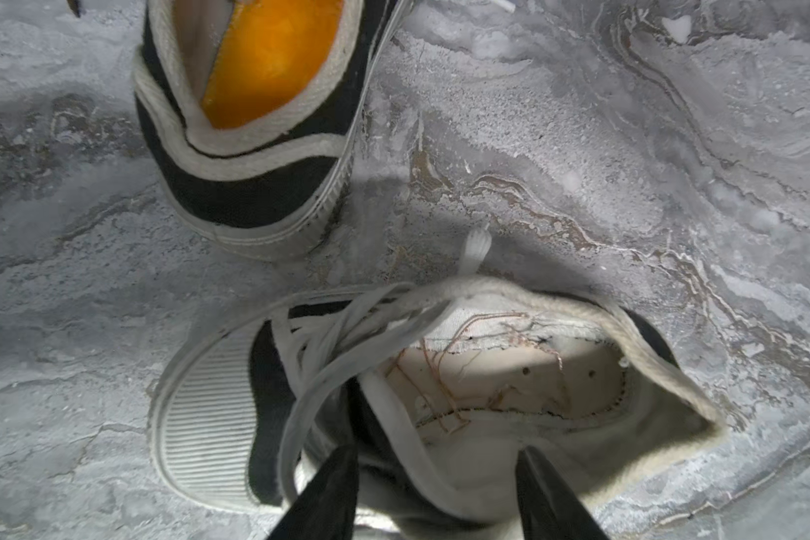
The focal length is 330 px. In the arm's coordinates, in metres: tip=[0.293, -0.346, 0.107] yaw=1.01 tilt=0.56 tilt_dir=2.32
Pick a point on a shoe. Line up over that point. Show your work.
Shoe: pixel (454, 372)
Where the gripper would land: (412, 388)
Gap right in the picture ≈ 0.022 m
Gap up in the picture ≈ 0.009 m
Picture right, in the arm's axes = (cos(yaw), sin(yaw)) = (cos(1.01), sin(1.01)) = (0.532, 0.847)
Picture up, in the arm's axes = (-sin(yaw), cos(yaw)) = (-0.847, 0.532)
Move = gap right × picture right + gap up × picture up = 0.022 × (0.532, 0.847) + 0.009 × (-0.847, 0.532) = (0.004, 0.023) m
New position = tip + move = (0.293, -0.346) + (0.004, 0.023) = (0.297, -0.323) m
Distance to move = √(0.004² + 0.023²) = 0.023 m
Lined up to begin with (within 0.02 m)? 0.023 ≥ 0.02, so no
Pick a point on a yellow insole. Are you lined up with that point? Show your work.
Yellow insole: pixel (279, 35)
Where the gripper would land: (412, 388)
Gap right in the picture ≈ -0.063 m
Gap up in the picture ≈ 0.158 m
Picture right, in the arm's axes = (cos(yaw), sin(yaw)) = (cos(1.01), sin(1.01)) = (0.532, 0.847)
Picture up, in the arm's axes = (-sin(yaw), cos(yaw)) = (-0.847, 0.532)
Move = gap right × picture right + gap up × picture up = -0.063 × (0.532, 0.847) + 0.158 × (-0.847, 0.532) = (-0.167, 0.031) m
New position = tip + move = (0.293, -0.346) + (-0.167, 0.031) = (0.126, -0.315) m
Distance to move = √((-0.167)² + 0.031²) = 0.170 m
Lined up (within 0.02 m)? 0.170 ≥ 0.02, so no
